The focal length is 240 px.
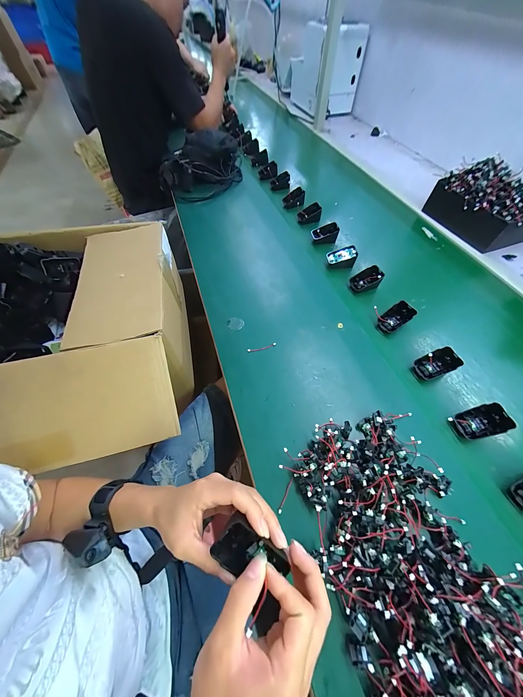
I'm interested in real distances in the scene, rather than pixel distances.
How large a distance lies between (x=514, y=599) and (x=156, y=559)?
433mm

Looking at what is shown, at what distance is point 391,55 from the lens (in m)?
0.929

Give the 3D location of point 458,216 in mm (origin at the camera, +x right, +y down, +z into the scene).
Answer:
(506, -339, 619)

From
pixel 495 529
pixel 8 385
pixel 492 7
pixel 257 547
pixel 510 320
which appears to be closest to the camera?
pixel 257 547

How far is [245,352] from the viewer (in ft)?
1.572

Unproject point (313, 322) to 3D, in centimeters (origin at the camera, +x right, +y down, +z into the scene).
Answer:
(11.0, -5.5, 51.2)

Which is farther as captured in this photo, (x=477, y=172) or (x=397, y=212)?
(x=397, y=212)

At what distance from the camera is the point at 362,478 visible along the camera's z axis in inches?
12.67

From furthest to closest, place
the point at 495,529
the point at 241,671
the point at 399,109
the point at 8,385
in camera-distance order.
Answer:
the point at 399,109 > the point at 8,385 > the point at 495,529 > the point at 241,671

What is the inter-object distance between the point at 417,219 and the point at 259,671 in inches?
38.78

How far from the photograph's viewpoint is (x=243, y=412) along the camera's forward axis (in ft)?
1.384

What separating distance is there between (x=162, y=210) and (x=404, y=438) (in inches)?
47.65

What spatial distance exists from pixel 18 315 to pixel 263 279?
52.3cm

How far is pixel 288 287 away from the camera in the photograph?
56.9 centimetres

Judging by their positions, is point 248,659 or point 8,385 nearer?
point 248,659

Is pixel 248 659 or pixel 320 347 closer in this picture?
pixel 248 659

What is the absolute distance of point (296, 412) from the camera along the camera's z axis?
1.362ft

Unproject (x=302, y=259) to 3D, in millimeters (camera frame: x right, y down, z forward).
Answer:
(104, -227, 618)

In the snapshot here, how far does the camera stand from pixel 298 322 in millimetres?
515

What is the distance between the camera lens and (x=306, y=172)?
1278mm

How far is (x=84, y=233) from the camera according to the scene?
613 mm

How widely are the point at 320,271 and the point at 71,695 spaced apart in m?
0.721

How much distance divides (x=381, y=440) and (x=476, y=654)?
0.206 metres
